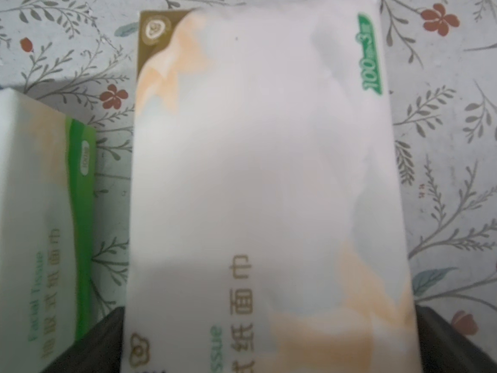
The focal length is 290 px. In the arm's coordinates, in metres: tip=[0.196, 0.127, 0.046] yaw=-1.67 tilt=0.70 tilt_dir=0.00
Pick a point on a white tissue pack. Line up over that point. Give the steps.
White tissue pack: pixel (234, 155)
Going straight down, the gripper lands at: (280, 301)
Gap right in the image ≈ -0.011 m
Gap up in the image ≈ 0.050 m
Image right, in the arm's axes = (cos(yaw), sin(yaw)) = (cos(-1.67), sin(-1.67)) = (-0.099, -0.995)
Image up, in the arm's axes = (-sin(yaw), cos(yaw)) = (0.995, -0.099)
Move = gap right * image right + gap up * image up = -0.011 * (-0.099, -0.995) + 0.050 * (0.995, -0.099) = (0.051, 0.006) m
New position = tip + move = (0.196, 0.127) + (0.051, 0.006) = (0.247, 0.133) m
Distance to move = sqrt(0.051^2 + 0.006^2) = 0.051 m
Lined up before moving (within 0.02 m)? 0.051 >= 0.02, so no
